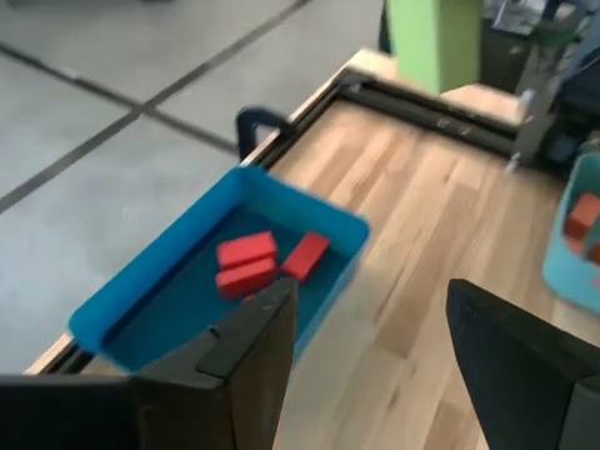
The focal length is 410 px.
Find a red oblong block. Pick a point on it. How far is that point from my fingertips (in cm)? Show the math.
Where the fingertips would meet: pixel (380, 299), depth ≈ 11.0 cm
Red oblong block: pixel (241, 280), depth ≈ 42.8 cm
Forward = object depth - fingertip depth = 42.8 - 11.0 = 31.8 cm
Right of the fingertips ≈ -11.6 cm
Down from the fingertips ≈ 3.6 cm
Total distance = √(forward² + right² + down²) = √(31.8² + (-11.6)² + 3.6²) = 34.0 cm
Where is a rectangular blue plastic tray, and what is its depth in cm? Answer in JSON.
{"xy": [158, 305], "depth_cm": 43.1}
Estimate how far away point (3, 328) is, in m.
1.285
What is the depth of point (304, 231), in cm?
50.5
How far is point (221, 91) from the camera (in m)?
2.166
